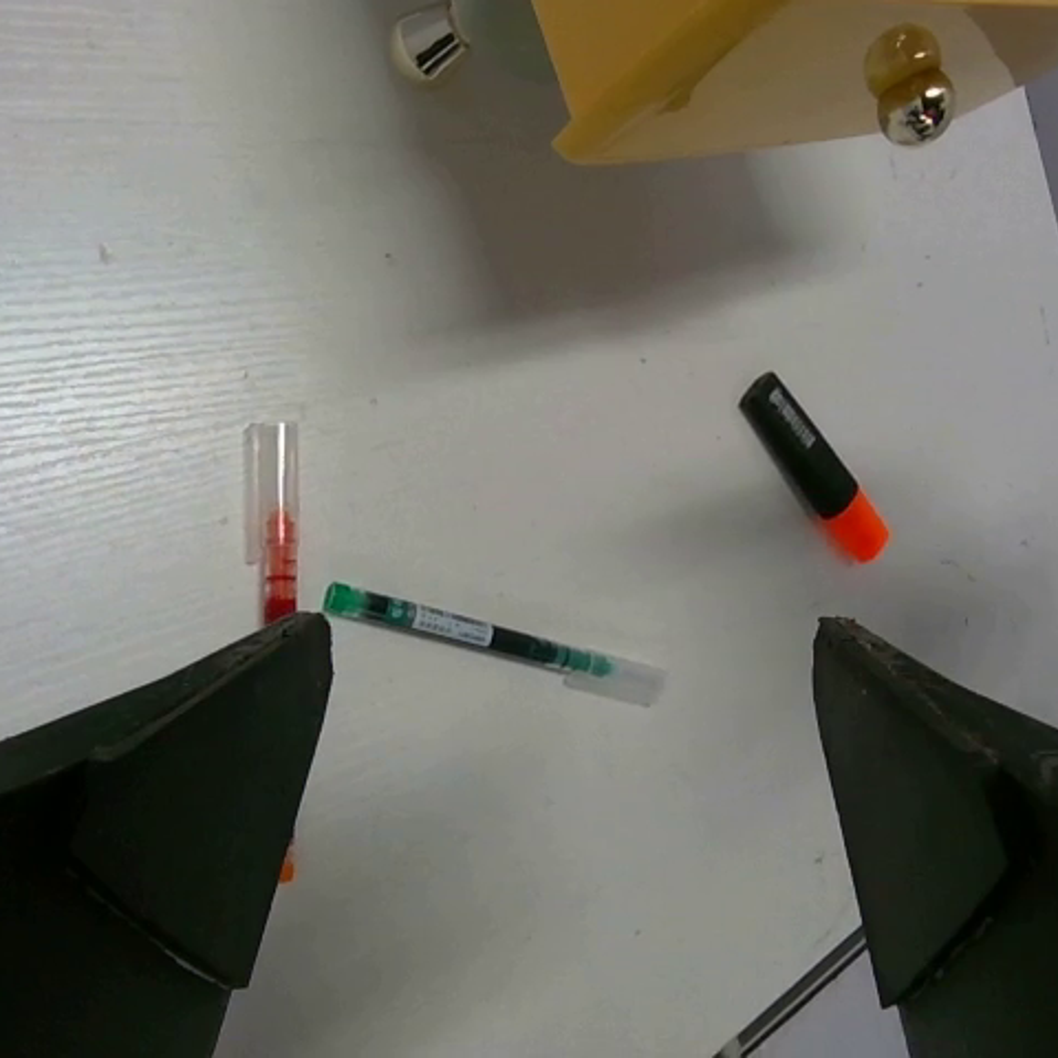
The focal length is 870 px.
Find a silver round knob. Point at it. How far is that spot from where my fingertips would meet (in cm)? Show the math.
Where the fingertips would meet: pixel (567, 635), depth ≈ 14.9 cm
Silver round knob: pixel (915, 109), depth ≈ 25.9 cm
Ahead = object depth − fingertip depth = 25.9 − 14.9 = 11.0 cm
Right of the fingertips ≈ 10.1 cm
Down from the fingertips ≈ -14.6 cm
Distance = √(ahead² + right² + down²) = √(11.0² + 10.1² + (-14.6)²) = 20.9 cm
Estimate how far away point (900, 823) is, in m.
0.105
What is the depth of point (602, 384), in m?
0.356
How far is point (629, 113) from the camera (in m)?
0.210
